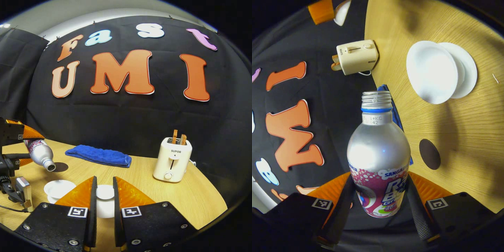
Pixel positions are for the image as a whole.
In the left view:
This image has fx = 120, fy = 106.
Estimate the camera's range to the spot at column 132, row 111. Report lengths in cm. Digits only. 54.0
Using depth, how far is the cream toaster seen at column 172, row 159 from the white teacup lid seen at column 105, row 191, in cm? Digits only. 27.0
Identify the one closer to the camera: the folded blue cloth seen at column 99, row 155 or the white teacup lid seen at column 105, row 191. white teacup lid
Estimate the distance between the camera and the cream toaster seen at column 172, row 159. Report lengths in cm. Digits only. 31.2
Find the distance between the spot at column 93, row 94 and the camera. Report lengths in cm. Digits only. 58.8
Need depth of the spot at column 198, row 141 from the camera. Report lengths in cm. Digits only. 45.2
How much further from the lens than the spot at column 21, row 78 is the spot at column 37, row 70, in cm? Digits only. 11.9
